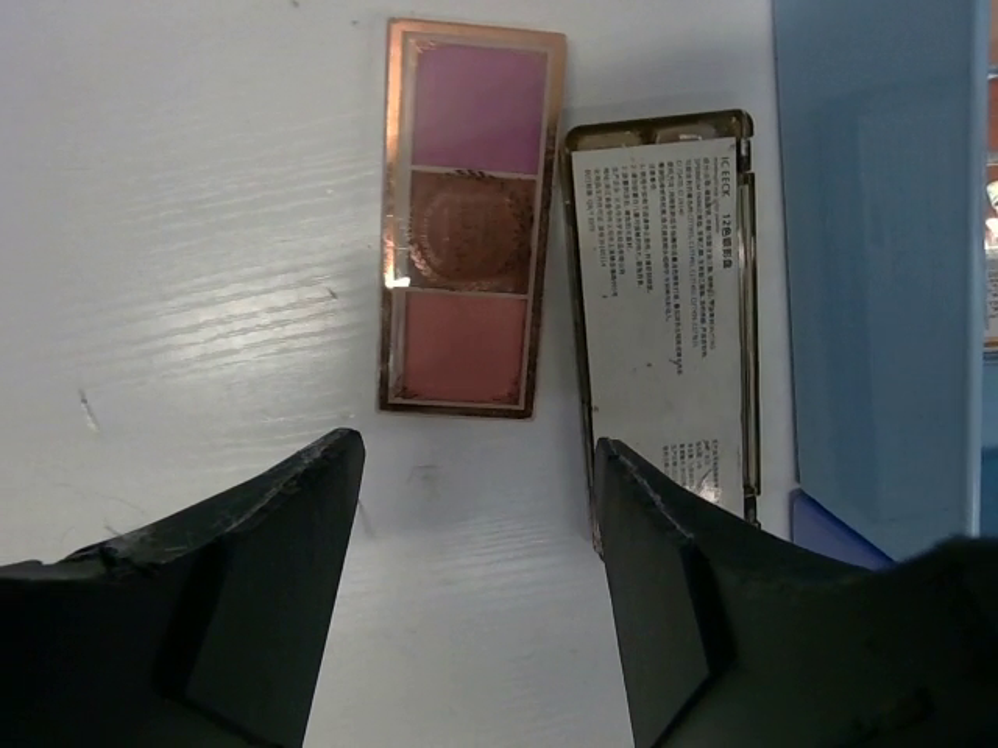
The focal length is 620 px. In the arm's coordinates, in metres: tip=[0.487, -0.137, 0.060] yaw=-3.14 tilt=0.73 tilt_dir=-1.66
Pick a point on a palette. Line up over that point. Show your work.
Palette: pixel (473, 89)
Where the gripper would land: (469, 417)
Offset right in the image ~ 0.001 m
Offset up in the image ~ 0.090 m
Image right, in the arm's axes = (cos(yaw), sin(yaw)) = (cos(-3.14), sin(-3.14)) = (-1.000, -0.002)
Image up, in the arm's axes = (-sin(yaw), cos(yaw)) = (0.002, -1.000)
Move = offset right * image right + offset up * image up = 0.001 * (-1.000, -0.002) + 0.090 * (0.002, -1.000) = (-0.001, -0.090) m
New position = tip + move = (0.487, -0.137) + (-0.001, -0.090) = (0.486, -0.227) m
Length of the move = sqrt((-0.001)**2 + (-0.090)**2) = 0.090 m
Lined up before moving (within 0.02 m)? 0.090 >= 0.02, so no
